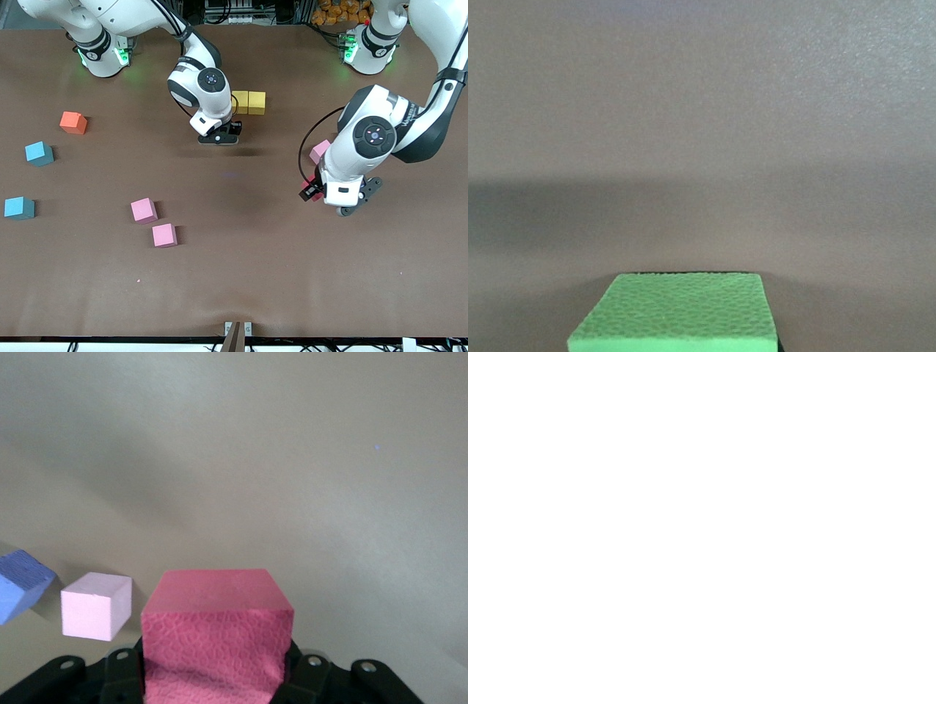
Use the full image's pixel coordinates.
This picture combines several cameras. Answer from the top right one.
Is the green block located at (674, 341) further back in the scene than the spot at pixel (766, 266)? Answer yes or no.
no
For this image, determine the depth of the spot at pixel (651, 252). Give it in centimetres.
17 centimetres
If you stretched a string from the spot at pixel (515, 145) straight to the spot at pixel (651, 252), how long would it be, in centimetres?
7 centimetres
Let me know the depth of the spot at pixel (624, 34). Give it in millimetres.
164 millimetres
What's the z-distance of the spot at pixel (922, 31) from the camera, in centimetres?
16 centimetres
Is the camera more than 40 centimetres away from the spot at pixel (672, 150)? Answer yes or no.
no
